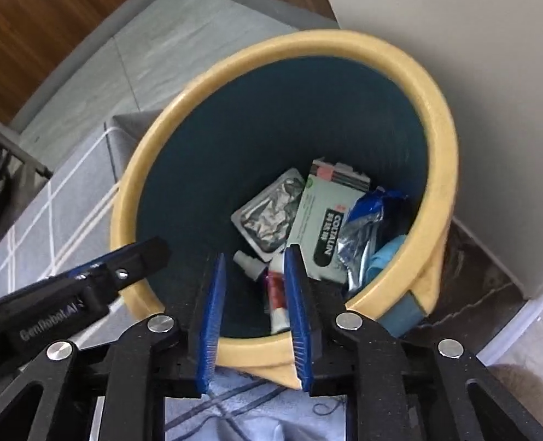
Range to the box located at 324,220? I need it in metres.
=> 0.352m
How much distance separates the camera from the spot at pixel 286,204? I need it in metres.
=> 0.386m
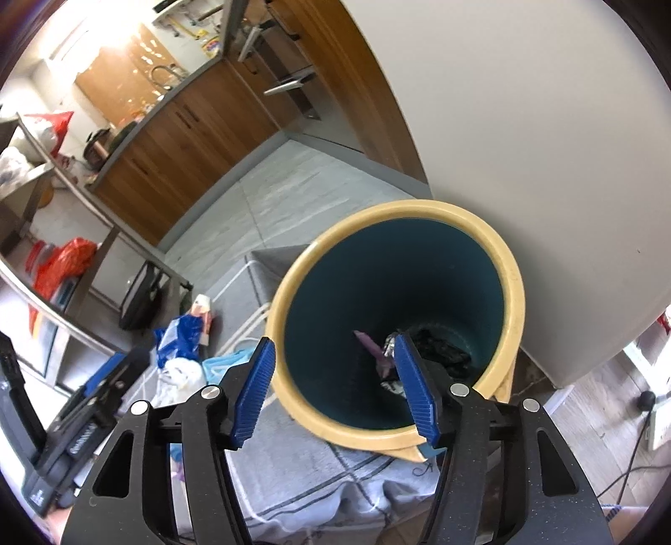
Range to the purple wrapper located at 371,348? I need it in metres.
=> 0.384m
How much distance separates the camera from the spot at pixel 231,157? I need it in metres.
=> 1.440m
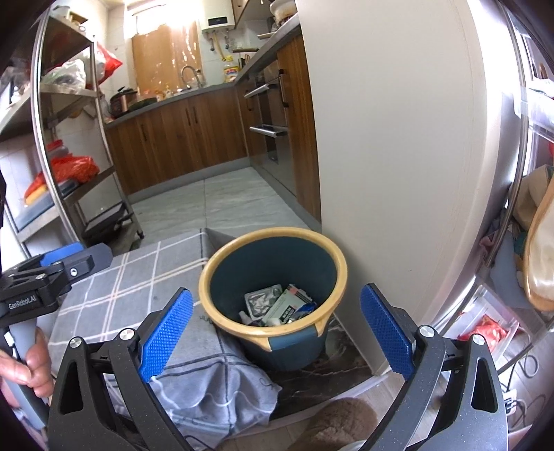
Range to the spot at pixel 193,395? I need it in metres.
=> 0.262m
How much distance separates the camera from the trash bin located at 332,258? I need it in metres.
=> 0.378m
